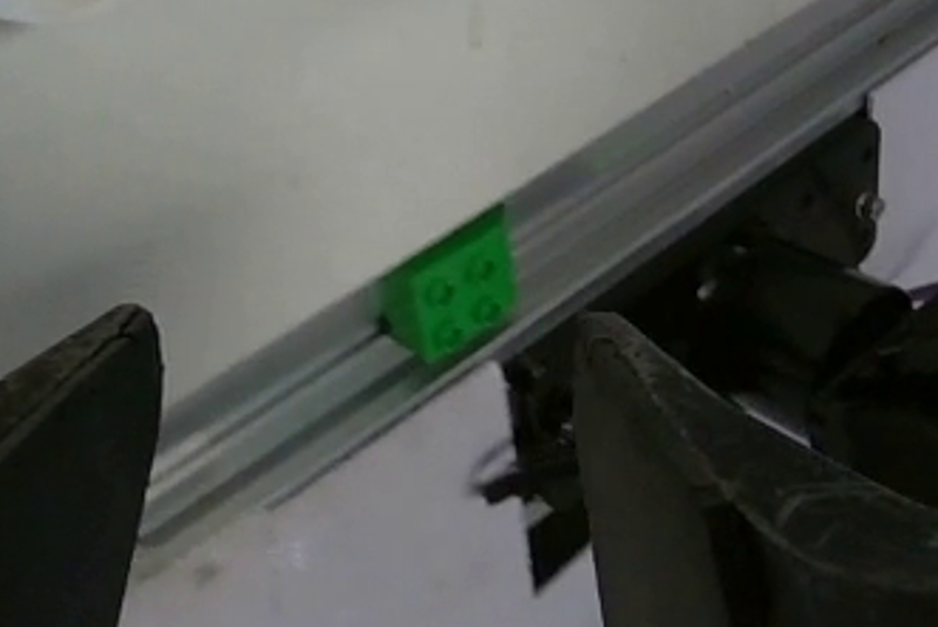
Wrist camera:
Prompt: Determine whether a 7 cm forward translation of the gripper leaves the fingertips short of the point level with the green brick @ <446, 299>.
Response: yes

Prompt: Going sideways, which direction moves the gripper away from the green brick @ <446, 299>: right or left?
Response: left

